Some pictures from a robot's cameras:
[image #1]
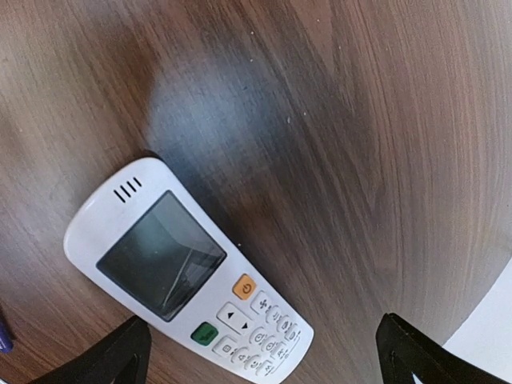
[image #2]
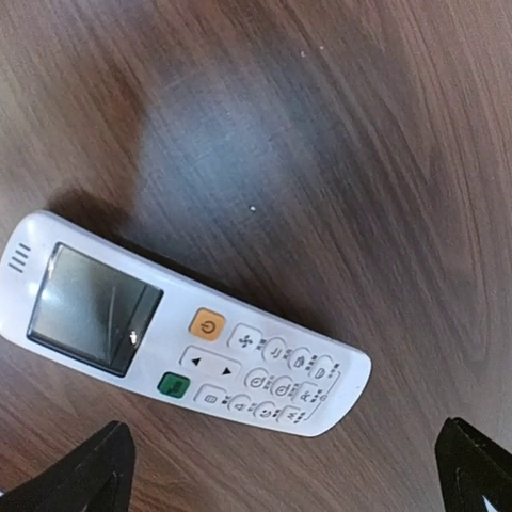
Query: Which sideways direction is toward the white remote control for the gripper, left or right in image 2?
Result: left
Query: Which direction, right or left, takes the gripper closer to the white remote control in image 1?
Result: left
